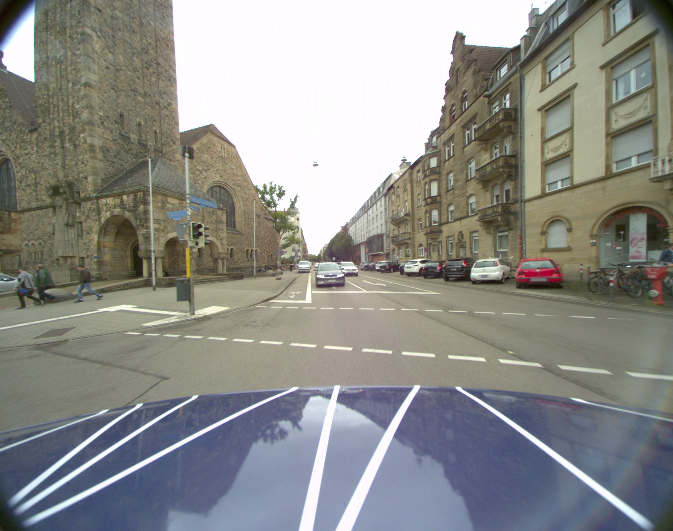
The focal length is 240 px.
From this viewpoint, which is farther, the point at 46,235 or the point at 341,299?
the point at 46,235

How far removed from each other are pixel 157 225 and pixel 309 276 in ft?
53.0

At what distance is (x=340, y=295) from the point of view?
12155 millimetres

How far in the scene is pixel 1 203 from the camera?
23194mm

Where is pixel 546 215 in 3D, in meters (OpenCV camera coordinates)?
(14.04, -3.54, 15.89)

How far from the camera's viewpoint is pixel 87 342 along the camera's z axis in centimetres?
604

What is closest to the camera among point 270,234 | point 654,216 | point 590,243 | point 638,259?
point 654,216

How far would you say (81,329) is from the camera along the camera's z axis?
7051 millimetres

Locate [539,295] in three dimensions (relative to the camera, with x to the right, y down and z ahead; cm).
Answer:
(876, 121, 1027)

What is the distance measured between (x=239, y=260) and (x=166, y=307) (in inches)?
983

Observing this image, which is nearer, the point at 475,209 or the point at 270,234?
the point at 475,209

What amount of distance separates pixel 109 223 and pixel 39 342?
15.5m

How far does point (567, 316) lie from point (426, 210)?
84.2 ft

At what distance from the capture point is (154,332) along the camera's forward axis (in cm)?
684

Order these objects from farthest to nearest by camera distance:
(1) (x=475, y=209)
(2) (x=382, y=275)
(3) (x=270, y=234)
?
(3) (x=270, y=234) → (2) (x=382, y=275) → (1) (x=475, y=209)

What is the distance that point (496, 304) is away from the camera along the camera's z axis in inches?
350

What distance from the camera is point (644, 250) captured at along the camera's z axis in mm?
13665

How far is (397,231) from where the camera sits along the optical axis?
42.7 metres

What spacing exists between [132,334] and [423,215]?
33602 millimetres

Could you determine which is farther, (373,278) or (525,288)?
(373,278)

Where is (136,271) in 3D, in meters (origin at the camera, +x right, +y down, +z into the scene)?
(-17.70, 0.32, 20.78)

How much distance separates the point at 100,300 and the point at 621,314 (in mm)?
19803

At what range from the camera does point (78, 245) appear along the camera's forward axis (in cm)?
1819
